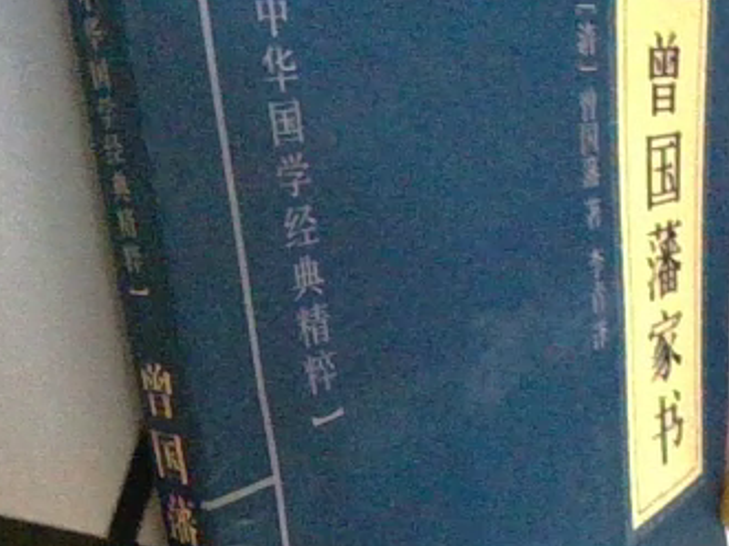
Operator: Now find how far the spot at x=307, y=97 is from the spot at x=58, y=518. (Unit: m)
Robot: 0.049 m
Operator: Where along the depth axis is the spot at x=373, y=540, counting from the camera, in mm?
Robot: 100 mm
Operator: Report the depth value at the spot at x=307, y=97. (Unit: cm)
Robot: 9.1 cm
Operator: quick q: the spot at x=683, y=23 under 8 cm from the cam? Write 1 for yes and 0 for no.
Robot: 0
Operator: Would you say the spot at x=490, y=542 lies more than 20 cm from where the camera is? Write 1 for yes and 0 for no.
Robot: 0
